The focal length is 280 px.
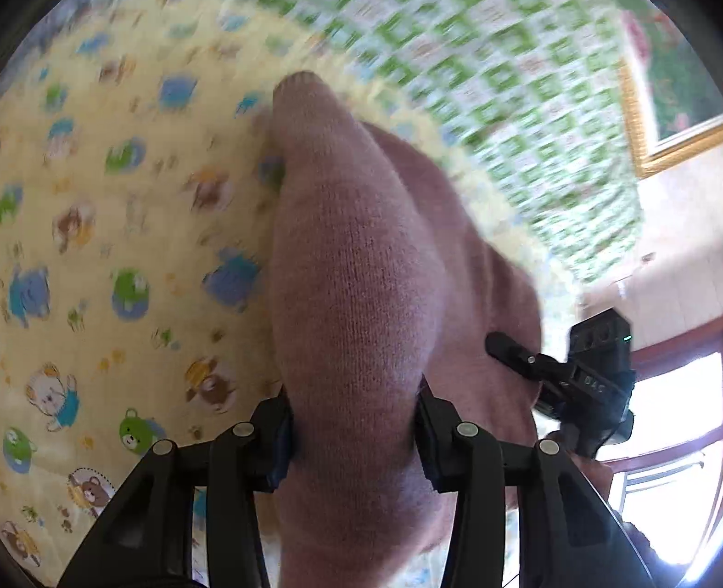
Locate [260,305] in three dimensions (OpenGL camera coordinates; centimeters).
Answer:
(-5.9, -0.7, -15.8)

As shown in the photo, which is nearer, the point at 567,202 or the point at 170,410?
the point at 170,410

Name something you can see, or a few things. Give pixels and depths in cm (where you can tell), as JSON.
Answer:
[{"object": "mauve knit garment", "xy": [352, 270], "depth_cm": 9.6}, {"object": "yellow bear-print sheet", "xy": [86, 201]}]

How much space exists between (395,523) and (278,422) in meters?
0.064

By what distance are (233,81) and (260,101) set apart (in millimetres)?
28

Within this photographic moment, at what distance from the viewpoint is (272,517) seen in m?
0.120

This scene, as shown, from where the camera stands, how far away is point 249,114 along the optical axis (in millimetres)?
155

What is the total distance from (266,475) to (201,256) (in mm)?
122

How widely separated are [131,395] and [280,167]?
0.164 metres

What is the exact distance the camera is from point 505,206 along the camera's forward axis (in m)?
0.426

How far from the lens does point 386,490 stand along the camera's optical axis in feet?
0.277

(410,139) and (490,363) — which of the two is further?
(410,139)

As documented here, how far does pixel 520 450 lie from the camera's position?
0.234ft

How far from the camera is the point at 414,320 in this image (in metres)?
0.097

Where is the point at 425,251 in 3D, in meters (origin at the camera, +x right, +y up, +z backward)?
(0.026, 0.018, -0.114)

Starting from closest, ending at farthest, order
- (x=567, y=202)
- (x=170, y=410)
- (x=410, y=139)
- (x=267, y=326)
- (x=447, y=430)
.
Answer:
1. (x=447, y=430)
2. (x=170, y=410)
3. (x=267, y=326)
4. (x=410, y=139)
5. (x=567, y=202)

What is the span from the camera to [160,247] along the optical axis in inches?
4.85

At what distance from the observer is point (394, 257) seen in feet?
0.329
